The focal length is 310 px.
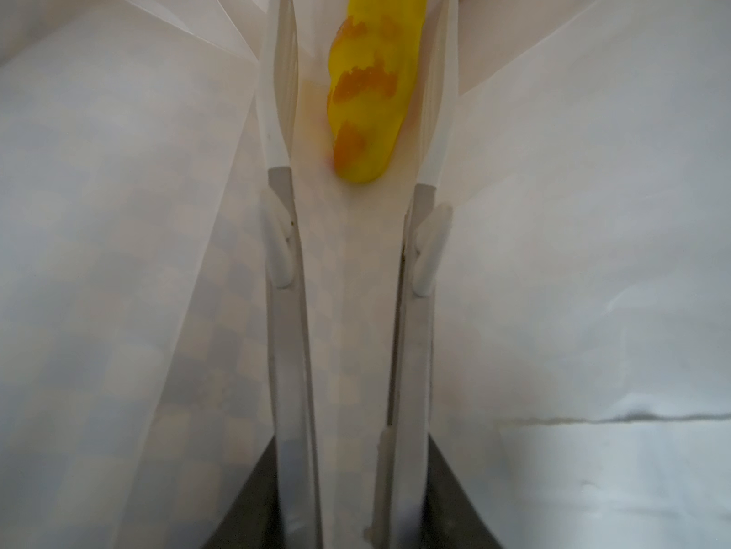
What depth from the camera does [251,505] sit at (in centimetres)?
6.1

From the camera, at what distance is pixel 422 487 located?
0.065 metres

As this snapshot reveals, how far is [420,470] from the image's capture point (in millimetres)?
67

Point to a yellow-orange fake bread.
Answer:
(368, 94)

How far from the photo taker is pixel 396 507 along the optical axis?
64 mm

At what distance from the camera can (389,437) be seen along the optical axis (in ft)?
0.249

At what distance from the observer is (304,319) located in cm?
7.2

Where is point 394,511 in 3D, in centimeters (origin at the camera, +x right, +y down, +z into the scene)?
(0.6, 4.5, 6.4)

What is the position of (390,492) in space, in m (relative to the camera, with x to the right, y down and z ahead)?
(0.005, 0.044, 0.068)

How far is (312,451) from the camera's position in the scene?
0.068 meters

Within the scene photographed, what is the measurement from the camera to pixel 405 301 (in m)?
0.077
